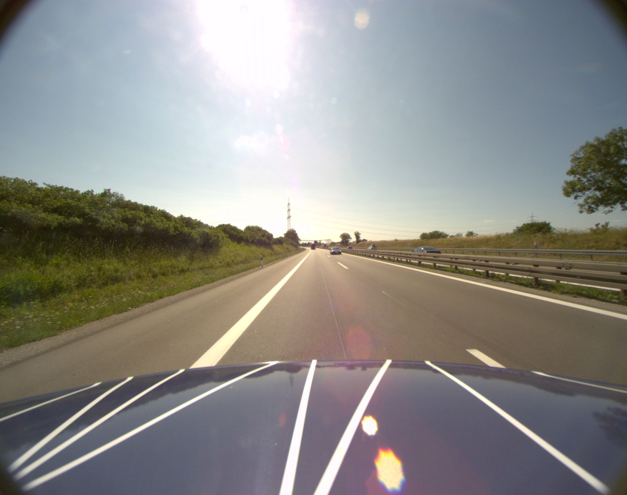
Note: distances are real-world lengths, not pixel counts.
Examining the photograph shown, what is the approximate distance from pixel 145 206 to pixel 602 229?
4127cm

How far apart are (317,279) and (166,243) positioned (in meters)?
11.1

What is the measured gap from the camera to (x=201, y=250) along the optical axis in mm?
17903

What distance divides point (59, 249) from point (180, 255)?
20.8 ft

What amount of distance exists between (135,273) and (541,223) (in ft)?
137

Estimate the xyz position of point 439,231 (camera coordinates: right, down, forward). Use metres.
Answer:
(29.89, -4.44, 52.78)

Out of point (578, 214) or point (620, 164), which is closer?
point (620, 164)

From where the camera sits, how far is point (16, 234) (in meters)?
8.21

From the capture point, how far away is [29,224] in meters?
7.42

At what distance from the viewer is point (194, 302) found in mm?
7270

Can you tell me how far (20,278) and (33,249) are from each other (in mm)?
2924

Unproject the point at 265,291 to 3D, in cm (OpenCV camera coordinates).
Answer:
(-191, 161, 852)

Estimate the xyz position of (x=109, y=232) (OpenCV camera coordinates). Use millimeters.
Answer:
(-9656, -823, 10371)

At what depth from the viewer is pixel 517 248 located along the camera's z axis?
2602 centimetres

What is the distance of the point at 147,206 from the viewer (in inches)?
565

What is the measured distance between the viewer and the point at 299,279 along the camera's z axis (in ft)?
37.8

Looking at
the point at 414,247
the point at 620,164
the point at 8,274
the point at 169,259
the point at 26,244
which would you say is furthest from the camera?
the point at 414,247

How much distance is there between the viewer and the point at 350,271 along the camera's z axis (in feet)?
47.2

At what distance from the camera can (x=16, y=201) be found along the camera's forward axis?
8.64 meters

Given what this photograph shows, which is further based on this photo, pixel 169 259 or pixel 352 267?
pixel 352 267

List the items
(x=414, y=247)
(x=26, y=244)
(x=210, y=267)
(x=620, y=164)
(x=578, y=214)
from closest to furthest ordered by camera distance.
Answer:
(x=26, y=244) < (x=210, y=267) < (x=620, y=164) < (x=578, y=214) < (x=414, y=247)

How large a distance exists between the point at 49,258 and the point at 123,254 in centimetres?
297

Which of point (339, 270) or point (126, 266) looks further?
point (339, 270)
